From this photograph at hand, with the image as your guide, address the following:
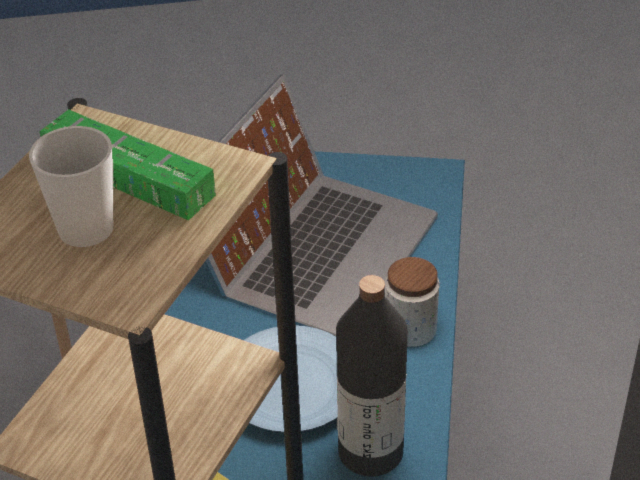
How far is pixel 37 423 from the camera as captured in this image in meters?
1.367

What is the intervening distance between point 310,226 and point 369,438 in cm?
49.6

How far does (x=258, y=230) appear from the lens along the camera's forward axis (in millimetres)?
1972

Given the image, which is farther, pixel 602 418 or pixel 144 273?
pixel 602 418

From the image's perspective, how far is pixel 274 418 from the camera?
68.31 inches

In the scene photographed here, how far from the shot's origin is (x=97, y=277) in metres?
1.122

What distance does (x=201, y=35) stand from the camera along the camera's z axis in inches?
160.50

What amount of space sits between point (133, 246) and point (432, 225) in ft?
3.108

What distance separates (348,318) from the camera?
1.521 metres

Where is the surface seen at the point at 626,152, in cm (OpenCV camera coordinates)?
(86.8, -24.8, 358.0)

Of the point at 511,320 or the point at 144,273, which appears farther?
the point at 511,320

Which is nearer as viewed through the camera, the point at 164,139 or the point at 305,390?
the point at 164,139

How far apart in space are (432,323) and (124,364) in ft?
1.795

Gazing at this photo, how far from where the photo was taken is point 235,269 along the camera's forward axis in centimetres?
192.7

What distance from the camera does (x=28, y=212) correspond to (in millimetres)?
1190

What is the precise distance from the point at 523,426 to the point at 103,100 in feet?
5.577

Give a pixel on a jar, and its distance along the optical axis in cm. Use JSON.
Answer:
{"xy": [414, 297], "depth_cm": 177.1}

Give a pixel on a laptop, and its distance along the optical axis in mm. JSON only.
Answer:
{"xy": [322, 224], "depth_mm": 2023}

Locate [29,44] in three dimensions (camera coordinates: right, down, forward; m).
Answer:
(-0.933, -0.628, 4.060)
